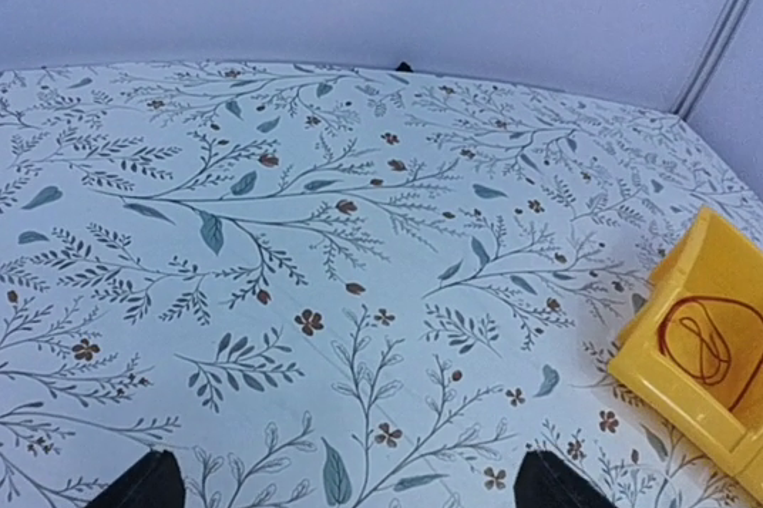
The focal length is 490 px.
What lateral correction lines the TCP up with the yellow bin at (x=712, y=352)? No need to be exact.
Close to 12 in to the right.
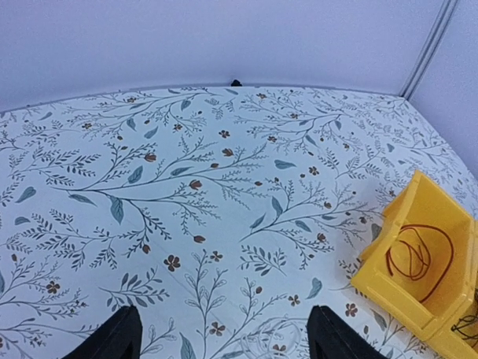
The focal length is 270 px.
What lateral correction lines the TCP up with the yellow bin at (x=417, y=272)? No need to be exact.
Close to 10 in to the right.
